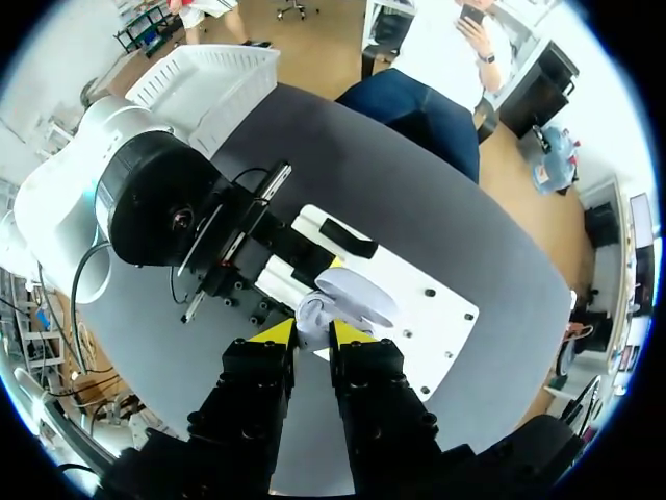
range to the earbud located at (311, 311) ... 11.0 cm
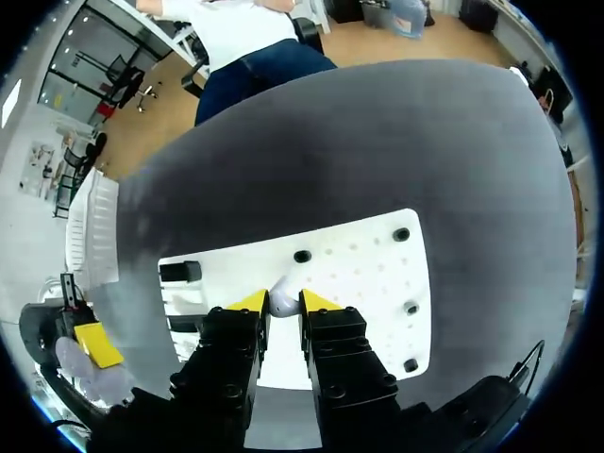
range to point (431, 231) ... 14.0 cm
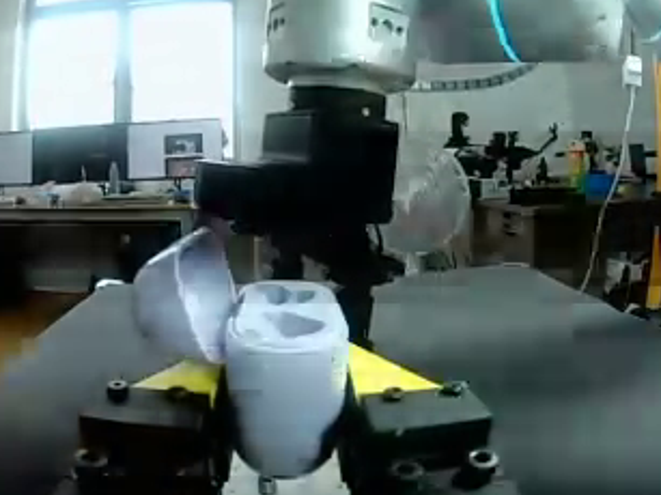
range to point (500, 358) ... 40.0 cm
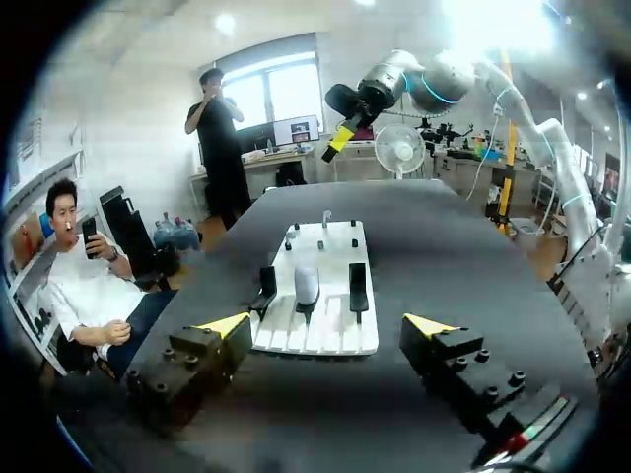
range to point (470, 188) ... 129.0 cm
